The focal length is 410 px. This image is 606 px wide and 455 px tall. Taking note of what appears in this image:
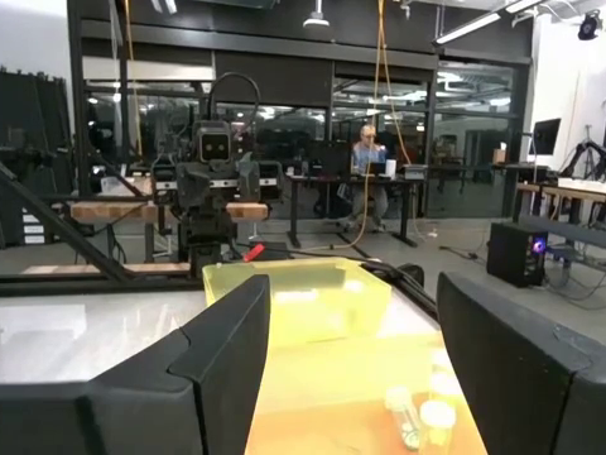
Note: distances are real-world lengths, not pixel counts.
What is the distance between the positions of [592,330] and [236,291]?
314.8 cm

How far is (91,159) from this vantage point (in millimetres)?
2190

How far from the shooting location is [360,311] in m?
0.586

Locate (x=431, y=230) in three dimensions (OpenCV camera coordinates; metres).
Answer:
(1.630, 0.038, 5.152)

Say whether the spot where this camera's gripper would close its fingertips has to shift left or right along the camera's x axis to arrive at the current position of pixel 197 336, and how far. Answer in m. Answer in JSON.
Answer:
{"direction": "left", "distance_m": 0.034}

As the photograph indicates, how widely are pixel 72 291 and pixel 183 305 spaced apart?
20.0cm

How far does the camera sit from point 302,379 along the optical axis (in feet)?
1.384

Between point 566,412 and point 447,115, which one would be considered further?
point 447,115

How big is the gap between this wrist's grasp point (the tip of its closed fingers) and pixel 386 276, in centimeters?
73.7

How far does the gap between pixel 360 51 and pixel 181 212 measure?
4.668 meters

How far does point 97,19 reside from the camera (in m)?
3.857

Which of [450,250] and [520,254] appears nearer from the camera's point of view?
[520,254]

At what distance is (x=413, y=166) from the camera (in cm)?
461.4

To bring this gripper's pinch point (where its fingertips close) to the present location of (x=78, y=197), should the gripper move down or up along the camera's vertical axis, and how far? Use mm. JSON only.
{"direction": "up", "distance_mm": 145}

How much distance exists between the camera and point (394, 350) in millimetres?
442

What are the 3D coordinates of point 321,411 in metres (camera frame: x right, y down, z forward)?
(0.019, 0.188, 0.421)

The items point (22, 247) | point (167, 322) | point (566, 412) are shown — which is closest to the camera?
point (566, 412)

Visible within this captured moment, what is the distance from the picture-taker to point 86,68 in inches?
154.20

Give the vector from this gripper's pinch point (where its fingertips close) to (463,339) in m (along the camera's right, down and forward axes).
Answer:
(0.020, 0.007, -0.019)

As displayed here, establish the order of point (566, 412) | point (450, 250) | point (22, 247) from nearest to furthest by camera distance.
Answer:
point (566, 412), point (22, 247), point (450, 250)

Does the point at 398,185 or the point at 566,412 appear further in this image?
the point at 398,185

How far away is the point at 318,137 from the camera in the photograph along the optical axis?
4744mm

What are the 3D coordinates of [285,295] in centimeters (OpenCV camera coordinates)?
(-2.8, 11.5, 71.0)

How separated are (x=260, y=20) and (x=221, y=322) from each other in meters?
4.972

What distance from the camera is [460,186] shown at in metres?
5.231

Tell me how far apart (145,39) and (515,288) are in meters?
4.284

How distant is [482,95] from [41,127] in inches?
188.10
